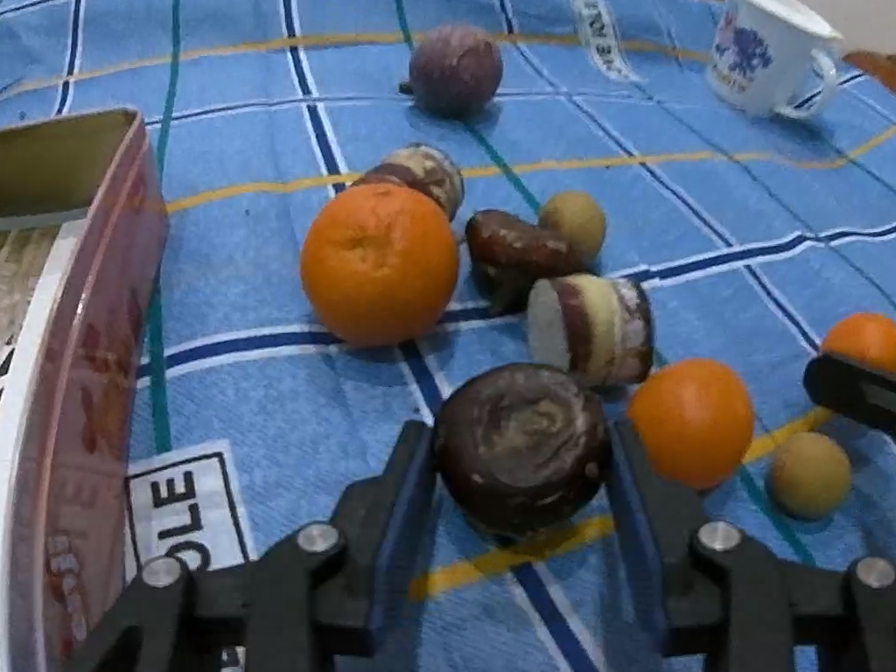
Turn this picture upside down. Is the dark brown round fruit located at (521, 445) then on the right or left of the tan longan?
(A) right
(B) left
(A)
If the dark brown round fruit located at (521, 445) tows the tan longan behind it, which way is the pair heading in the image, left or right?
(A) right
(B) left
(B)
After a top-bottom mirror of this image, would the part of the pink tin box located at (89, 316) sit in the left or right half?
(A) right
(B) left
(B)
If the image were rotated by two quarter turns, would the pink tin box located at (89, 316) sit on the left or right?
(A) right
(B) left
(A)
